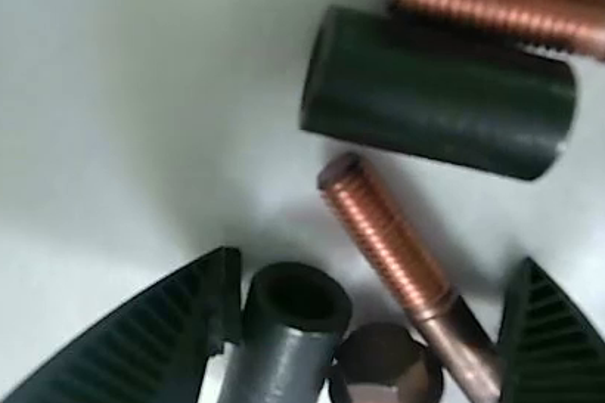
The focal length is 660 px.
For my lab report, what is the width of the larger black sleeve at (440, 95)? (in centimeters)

Best guess: 2.0 cm.

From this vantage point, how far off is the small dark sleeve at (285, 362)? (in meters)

The small dark sleeve at (285, 362) sits about 0.122 m away.

